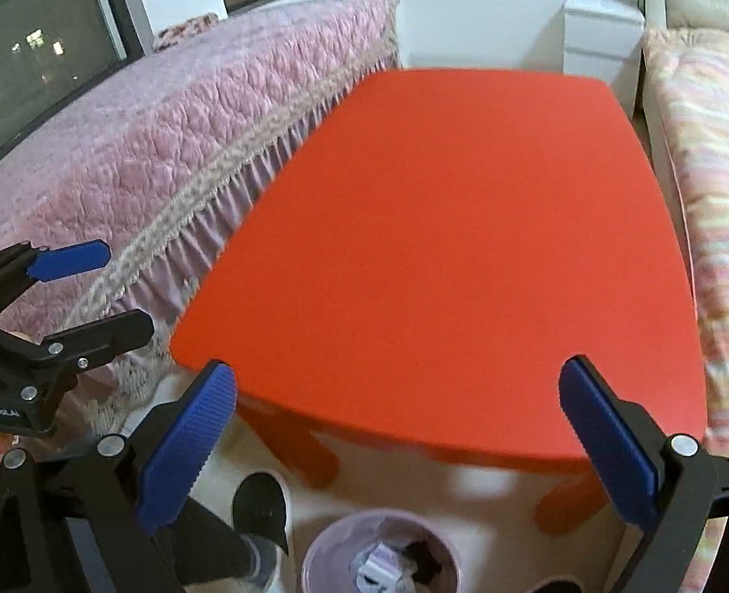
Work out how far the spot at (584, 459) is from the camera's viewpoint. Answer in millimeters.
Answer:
245
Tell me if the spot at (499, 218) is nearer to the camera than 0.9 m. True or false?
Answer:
true
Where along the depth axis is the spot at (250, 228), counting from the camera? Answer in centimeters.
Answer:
49.0
